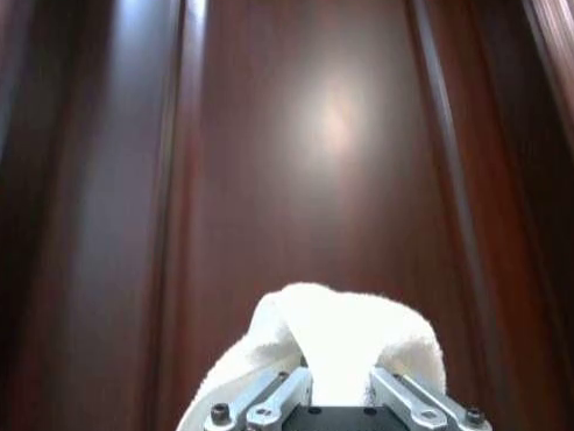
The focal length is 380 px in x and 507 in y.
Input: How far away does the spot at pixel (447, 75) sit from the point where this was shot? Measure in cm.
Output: 64.6 centimeters
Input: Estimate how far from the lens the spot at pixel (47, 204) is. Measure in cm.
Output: 42.2 centimeters
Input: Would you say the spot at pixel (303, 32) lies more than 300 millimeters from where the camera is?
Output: Yes
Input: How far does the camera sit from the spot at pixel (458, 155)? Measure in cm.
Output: 58.5 centimeters
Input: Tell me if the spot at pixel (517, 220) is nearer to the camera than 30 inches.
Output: Yes
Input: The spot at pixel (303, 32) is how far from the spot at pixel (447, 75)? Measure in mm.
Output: 255 millimeters
